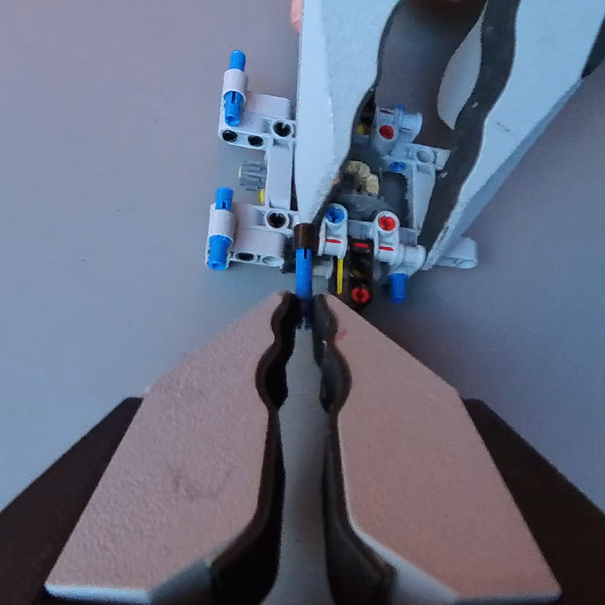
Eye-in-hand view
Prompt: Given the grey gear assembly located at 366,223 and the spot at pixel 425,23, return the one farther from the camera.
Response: The spot at pixel 425,23

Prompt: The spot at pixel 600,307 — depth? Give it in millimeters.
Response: 203 mm

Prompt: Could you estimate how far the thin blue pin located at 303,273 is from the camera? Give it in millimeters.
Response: 150 mm

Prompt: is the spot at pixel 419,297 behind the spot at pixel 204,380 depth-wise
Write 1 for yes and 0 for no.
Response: 1

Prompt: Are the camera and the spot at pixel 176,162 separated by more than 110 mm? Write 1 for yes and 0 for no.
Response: 1

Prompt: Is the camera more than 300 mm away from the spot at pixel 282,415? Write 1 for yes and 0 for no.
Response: 0

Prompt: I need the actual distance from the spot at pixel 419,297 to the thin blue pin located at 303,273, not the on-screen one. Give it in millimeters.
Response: 54 mm

